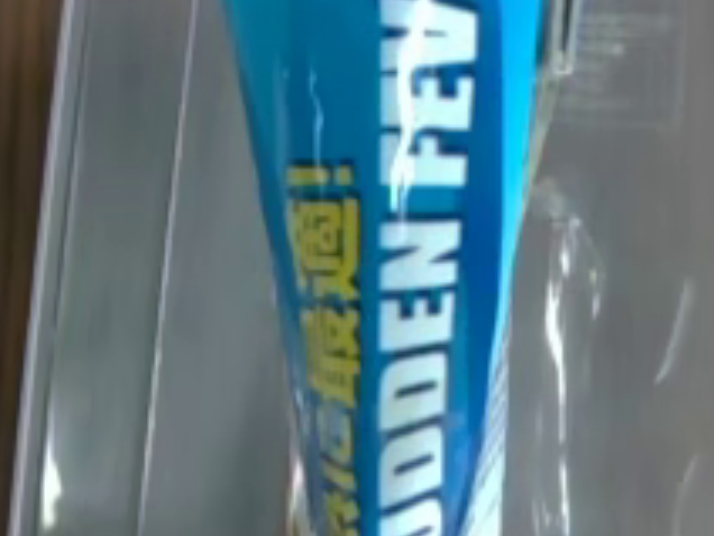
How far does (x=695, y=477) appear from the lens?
0.231 meters

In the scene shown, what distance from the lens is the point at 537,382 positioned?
9.43 inches

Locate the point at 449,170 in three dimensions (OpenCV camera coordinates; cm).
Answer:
(0.6, -0.6, 6.6)

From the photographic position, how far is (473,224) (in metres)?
0.067

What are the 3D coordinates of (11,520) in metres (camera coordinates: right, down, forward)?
(-0.085, 0.062, 0.268)

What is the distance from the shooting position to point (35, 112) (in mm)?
272

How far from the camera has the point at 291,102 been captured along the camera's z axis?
0.217 feet

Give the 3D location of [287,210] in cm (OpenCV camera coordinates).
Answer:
(-0.4, -0.4, 6.8)

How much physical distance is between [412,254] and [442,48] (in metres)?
0.012

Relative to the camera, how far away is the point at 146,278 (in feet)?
0.864

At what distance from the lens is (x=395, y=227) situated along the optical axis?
0.213 ft

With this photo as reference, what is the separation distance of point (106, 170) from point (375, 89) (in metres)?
0.213

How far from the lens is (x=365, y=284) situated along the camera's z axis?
65mm

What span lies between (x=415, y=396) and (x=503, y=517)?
0.182 metres

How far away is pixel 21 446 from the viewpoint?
0.268 meters
